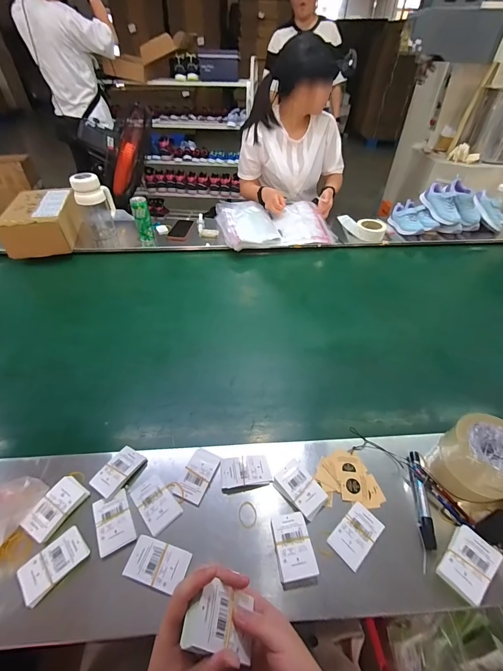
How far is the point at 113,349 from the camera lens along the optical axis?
0.739 m

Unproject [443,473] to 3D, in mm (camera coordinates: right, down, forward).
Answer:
(316, 227, 493)

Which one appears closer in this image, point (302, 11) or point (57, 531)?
point (57, 531)

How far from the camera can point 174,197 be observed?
2340mm

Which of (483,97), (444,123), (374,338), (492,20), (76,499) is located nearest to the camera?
(76,499)

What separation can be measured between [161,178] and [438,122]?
1.770 meters

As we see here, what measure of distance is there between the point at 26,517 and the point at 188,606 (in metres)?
0.323

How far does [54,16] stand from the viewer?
1.408m

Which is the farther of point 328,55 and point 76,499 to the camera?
point 328,55

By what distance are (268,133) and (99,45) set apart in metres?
1.117

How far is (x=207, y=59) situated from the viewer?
1.779 metres

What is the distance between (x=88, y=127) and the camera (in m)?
1.337

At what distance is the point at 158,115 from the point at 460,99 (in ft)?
5.967

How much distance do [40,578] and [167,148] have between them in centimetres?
239.6

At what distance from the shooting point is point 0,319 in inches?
33.32

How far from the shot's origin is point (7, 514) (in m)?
0.405

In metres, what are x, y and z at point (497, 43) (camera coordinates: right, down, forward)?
(0.841, -0.999, 1.023)

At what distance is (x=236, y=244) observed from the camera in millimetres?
1048

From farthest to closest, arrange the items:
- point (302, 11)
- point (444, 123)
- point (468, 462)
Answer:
point (302, 11), point (444, 123), point (468, 462)

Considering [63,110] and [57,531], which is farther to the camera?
[63,110]

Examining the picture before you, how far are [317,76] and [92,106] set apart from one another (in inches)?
54.45

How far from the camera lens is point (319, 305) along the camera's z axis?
0.861 meters

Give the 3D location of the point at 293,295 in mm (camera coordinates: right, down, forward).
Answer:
(128, -121, 906)
